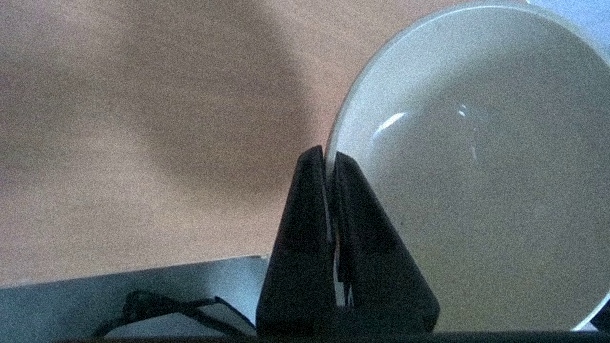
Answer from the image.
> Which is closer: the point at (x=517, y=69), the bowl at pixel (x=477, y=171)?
point at (x=517, y=69)
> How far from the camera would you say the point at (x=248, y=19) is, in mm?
210
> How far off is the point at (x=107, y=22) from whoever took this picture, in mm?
151
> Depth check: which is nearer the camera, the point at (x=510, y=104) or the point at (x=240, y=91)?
point at (x=510, y=104)
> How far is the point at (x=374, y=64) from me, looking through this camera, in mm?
109
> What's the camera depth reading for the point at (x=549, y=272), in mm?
139
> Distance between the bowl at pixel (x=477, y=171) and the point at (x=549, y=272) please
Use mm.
55
